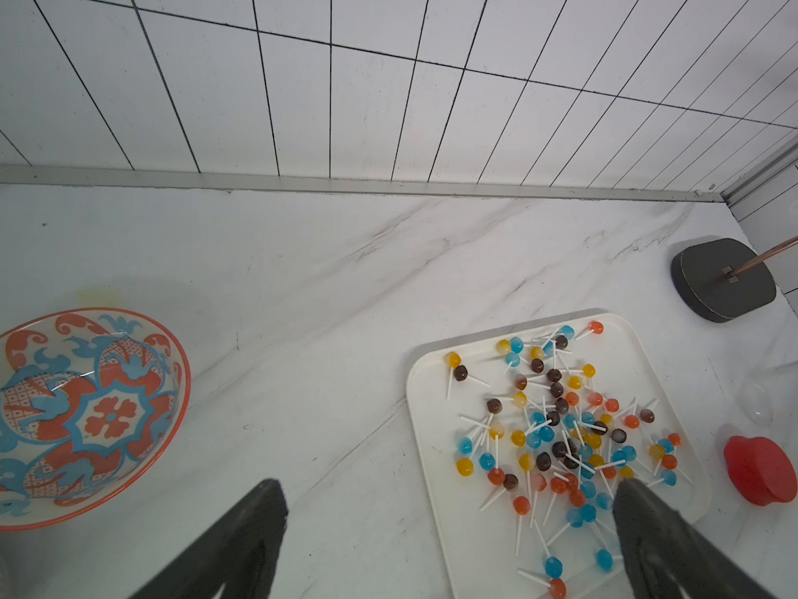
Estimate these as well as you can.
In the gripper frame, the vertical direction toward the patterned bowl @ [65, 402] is down.
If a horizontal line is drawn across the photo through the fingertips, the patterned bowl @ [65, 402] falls above it.
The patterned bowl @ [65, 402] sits 28.8 cm from the gripper's fingertips.
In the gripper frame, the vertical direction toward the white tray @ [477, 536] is down.
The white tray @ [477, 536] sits 23.4 cm from the gripper's fingertips.
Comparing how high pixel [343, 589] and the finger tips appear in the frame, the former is lower.
